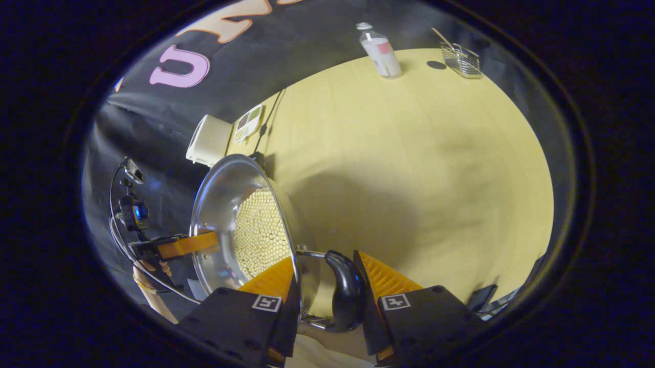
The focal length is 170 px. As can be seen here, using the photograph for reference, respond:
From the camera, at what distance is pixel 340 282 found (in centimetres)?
9.3

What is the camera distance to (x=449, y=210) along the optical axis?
0.647ft

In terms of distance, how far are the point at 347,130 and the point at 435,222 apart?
26.2cm

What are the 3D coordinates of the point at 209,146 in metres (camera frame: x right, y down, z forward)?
(-0.499, -0.196, 0.537)

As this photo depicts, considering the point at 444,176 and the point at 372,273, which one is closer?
the point at 372,273

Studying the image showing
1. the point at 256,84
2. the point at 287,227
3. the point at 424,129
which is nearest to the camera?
the point at 287,227

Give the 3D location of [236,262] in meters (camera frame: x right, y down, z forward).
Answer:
(-0.173, 0.159, 0.246)

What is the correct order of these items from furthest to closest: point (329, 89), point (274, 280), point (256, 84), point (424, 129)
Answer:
1. point (256, 84)
2. point (329, 89)
3. point (424, 129)
4. point (274, 280)

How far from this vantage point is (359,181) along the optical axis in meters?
0.29

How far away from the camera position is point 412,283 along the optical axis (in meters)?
0.08

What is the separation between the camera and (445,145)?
217mm

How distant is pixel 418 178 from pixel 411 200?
0.04m

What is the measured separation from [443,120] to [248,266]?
1.498ft

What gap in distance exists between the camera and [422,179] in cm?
23.1

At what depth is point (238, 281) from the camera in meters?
0.22

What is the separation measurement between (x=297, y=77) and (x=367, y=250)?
0.63 metres

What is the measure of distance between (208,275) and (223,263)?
0.05 metres

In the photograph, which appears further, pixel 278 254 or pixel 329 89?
pixel 329 89

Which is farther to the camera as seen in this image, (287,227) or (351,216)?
(351,216)

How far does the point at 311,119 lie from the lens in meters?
0.39

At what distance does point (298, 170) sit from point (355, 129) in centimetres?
16.5

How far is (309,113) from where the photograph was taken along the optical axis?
0.40 m

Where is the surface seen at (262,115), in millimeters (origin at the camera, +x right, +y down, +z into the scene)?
(-246, -312, 529)
